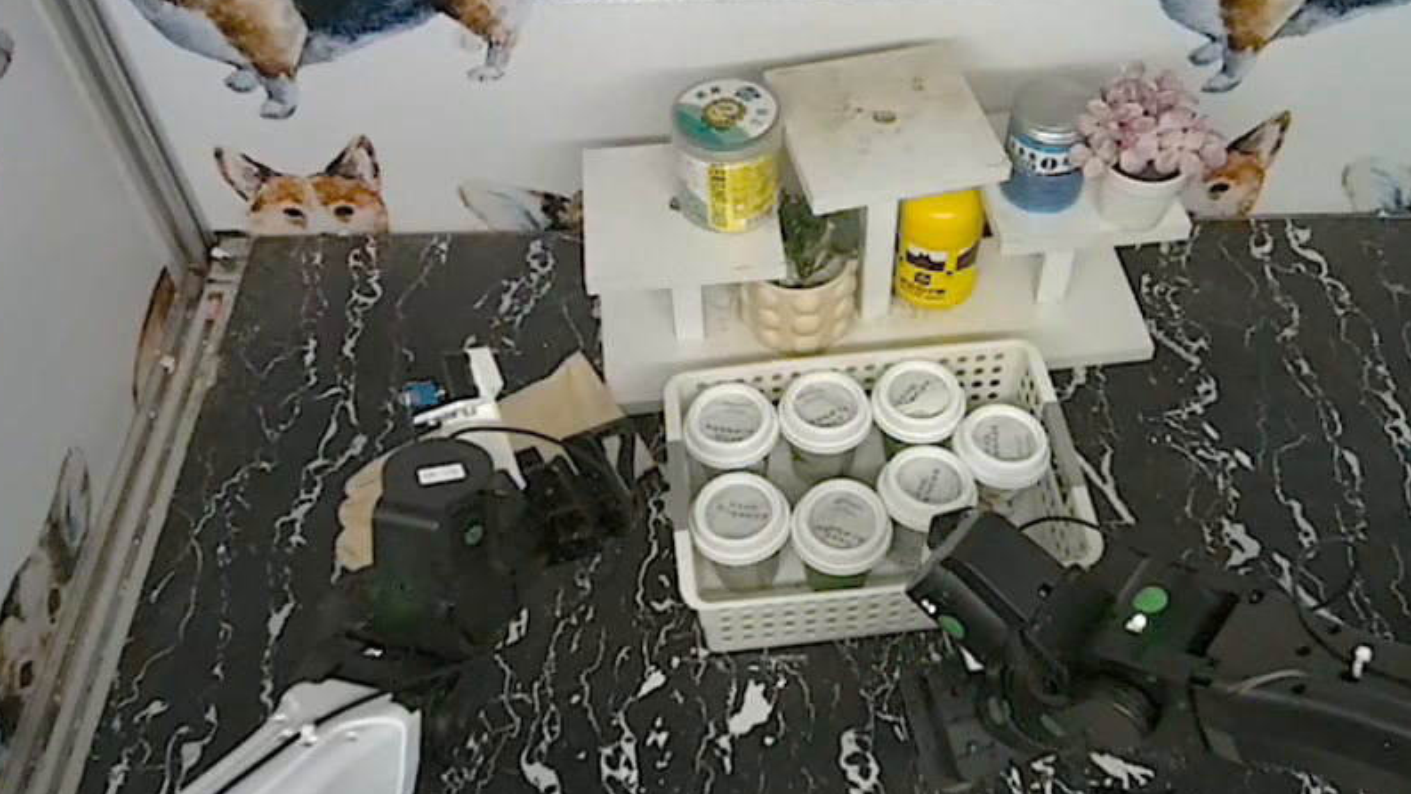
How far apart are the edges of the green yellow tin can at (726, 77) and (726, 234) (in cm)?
11.6
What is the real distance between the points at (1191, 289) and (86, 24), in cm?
95.5
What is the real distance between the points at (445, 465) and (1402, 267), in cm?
92.8
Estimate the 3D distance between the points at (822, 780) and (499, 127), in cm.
61.8
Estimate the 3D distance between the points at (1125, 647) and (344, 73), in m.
0.836
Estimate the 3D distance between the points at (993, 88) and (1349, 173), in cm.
44.6
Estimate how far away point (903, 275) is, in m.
1.125
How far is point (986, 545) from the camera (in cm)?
65.5
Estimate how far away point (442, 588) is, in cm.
67.1
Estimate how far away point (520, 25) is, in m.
1.103
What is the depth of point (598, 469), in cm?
78.6
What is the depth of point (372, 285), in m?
1.204
